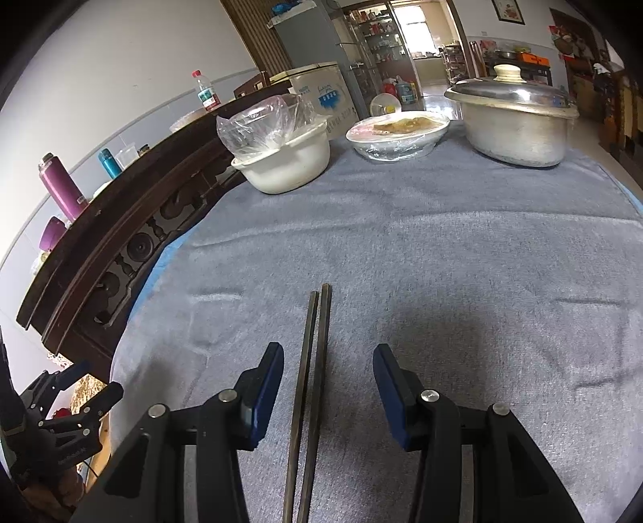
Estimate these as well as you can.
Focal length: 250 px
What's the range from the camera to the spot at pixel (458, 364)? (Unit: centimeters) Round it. ~13 centimeters
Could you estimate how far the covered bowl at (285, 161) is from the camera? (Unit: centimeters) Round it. ~34 centimeters
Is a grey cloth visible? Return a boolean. true
